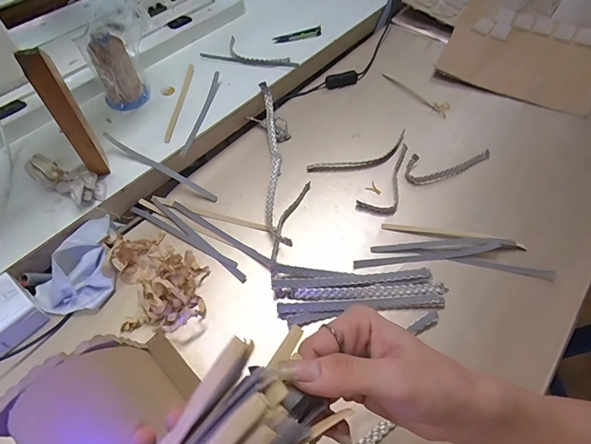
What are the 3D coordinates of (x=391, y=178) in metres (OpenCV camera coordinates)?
(0.142, -0.065, 0.544)

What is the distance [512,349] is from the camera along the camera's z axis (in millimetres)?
425

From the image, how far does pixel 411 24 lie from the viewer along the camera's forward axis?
787 millimetres

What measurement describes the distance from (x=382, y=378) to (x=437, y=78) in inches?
25.47

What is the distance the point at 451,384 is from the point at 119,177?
1.617ft

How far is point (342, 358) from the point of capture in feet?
0.626

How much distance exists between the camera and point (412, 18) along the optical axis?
789 millimetres

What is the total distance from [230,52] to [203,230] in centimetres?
37.0

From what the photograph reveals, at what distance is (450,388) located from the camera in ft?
0.650

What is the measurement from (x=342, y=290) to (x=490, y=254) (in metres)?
0.205

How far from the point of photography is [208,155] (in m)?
0.579

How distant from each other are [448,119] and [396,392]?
555mm

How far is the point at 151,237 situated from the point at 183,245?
0.049 metres

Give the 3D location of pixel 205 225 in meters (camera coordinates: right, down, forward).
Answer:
(-0.126, 0.004, 0.511)

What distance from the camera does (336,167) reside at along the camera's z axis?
570 millimetres

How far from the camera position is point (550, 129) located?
606 mm

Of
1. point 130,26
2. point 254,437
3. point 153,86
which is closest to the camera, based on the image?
point 254,437

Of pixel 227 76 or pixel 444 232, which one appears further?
pixel 227 76

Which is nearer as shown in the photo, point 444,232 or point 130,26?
point 444,232

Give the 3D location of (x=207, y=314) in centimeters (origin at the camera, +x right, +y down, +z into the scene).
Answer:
(-10.6, 11.3, 44.4)

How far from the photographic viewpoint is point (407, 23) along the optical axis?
31.01 inches

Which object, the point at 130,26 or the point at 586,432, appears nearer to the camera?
the point at 586,432

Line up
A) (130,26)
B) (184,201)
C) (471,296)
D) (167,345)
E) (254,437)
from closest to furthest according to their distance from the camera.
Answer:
(254,437) → (167,345) → (471,296) → (184,201) → (130,26)
